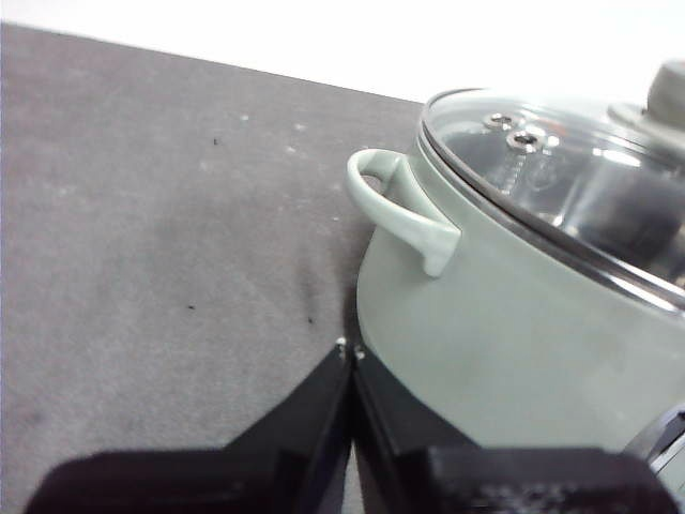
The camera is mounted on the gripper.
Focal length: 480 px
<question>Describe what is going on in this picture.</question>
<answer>A pale green cooking pot with its lid on sits on the right side of a grey surface. The dark gripper reaches in from the bottom of the view, close to the pot. Most of the surface on the left is empty apart from a few small specks.</answer>
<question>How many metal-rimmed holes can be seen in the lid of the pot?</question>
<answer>Two holes</answer>
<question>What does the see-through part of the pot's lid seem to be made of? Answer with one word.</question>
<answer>Glass</answer>
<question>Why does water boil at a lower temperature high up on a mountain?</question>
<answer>The air pressure is lower there, so water can turn to vapor bubbles at a lower temperature.</answer>
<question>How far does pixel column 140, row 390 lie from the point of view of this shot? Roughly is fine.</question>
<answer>~24 centimetres</answer>
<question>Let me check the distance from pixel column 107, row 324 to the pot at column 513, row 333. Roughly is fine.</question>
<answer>~21 centimetres</answer>
